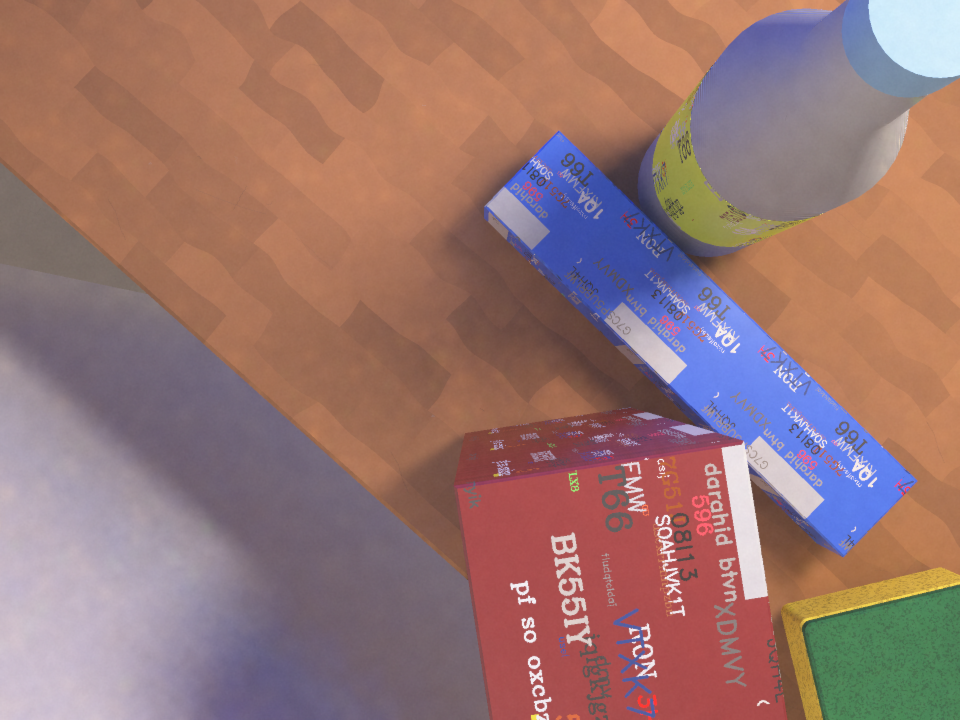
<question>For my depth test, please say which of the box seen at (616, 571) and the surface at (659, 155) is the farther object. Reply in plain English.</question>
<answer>Looks like the surface at (659, 155).</answer>
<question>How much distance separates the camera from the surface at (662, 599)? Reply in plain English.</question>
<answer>Maybe 260mm.</answer>
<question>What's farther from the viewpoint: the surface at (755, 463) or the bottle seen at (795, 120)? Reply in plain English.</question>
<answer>The surface at (755, 463) is further away.</answer>
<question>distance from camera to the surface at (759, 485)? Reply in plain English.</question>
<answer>It's roughly 452mm from the lens.</answer>
